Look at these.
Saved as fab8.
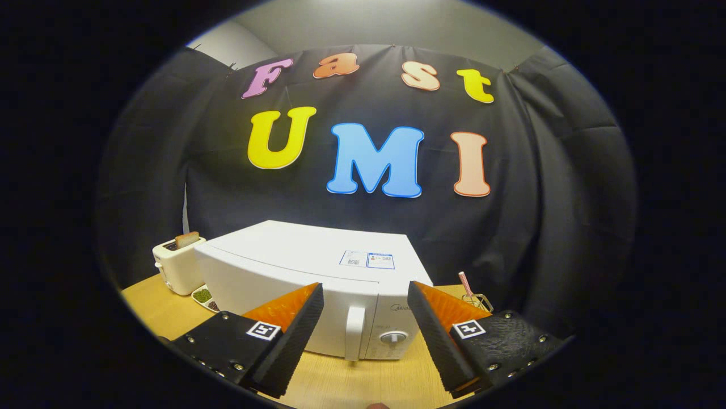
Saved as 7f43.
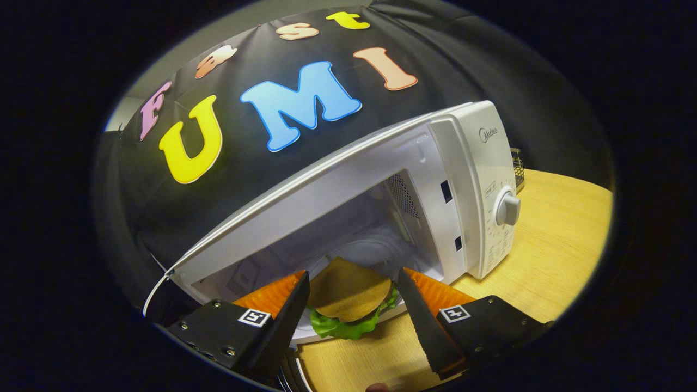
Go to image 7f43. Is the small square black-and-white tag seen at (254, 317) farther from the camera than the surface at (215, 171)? nope
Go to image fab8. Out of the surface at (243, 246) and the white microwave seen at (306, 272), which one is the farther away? the surface at (243, 246)
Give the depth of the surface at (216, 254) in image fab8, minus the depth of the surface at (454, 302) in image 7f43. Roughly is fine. 125 mm
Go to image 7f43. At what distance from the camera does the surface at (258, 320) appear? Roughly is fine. roughly 62 mm
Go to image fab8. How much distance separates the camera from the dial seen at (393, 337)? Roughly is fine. roughly 202 mm
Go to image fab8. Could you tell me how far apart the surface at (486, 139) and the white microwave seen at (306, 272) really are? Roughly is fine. roughly 797 mm
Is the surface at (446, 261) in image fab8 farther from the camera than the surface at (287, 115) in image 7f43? yep
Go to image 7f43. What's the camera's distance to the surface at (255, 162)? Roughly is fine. roughly 485 mm
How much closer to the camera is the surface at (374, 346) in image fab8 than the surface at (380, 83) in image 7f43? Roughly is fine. 271 mm
